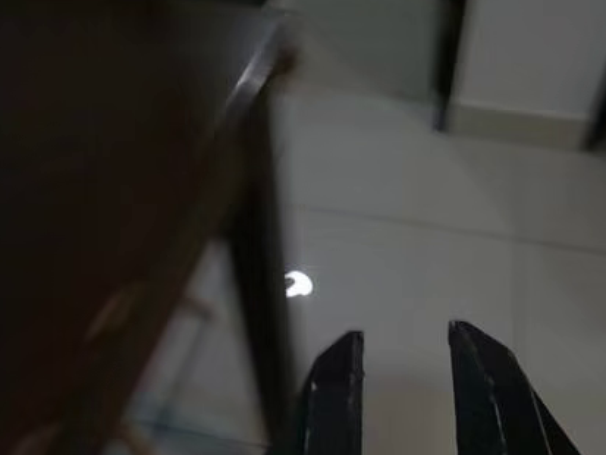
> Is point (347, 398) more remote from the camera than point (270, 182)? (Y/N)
N.
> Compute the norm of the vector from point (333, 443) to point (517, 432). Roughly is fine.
24 mm.
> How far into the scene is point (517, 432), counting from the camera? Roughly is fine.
74 mm.
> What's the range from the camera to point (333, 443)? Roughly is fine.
75 mm.
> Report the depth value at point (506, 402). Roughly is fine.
78 mm.
